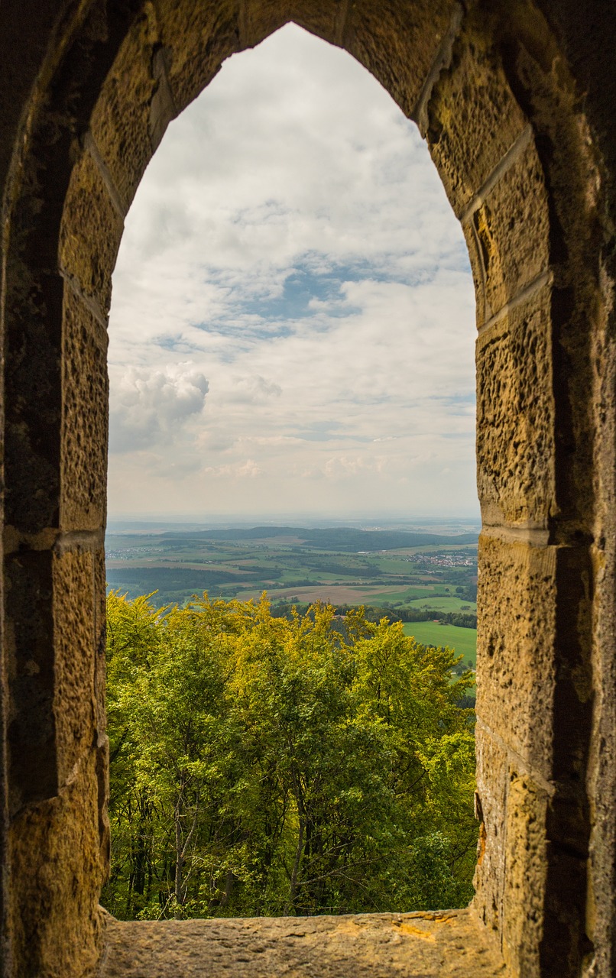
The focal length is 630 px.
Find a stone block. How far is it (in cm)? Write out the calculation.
Location: (517, 416)
Edge pixels: (514, 524), (520, 306)
Span in the image = sqrt((520 - 514)^2 + (524 - 306)^2) = 218 px
True span: about 42.0 cm
Depth = focal length * true span / span in the image = 630 * 42.0 / 218 = 121.4 cm
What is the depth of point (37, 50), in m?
1.121
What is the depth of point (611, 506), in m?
1.134
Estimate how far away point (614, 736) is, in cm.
112.5
